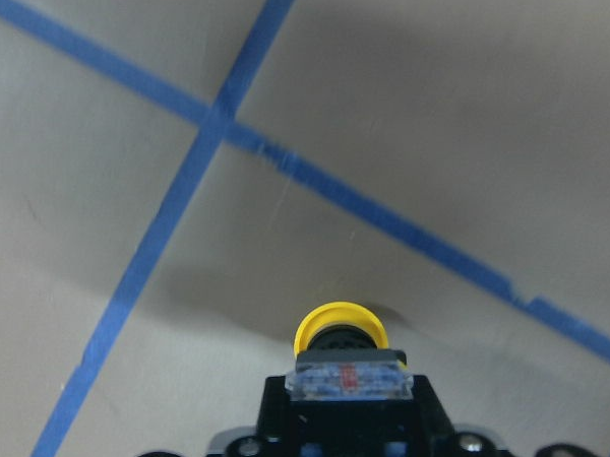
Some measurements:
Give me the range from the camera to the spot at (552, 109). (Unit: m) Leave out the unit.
0.227
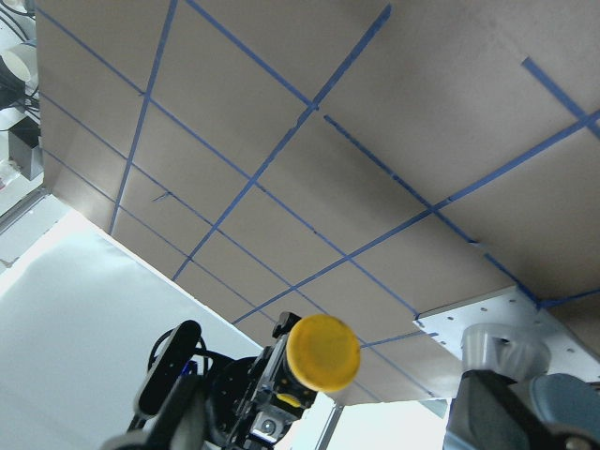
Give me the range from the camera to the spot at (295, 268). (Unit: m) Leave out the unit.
0.989
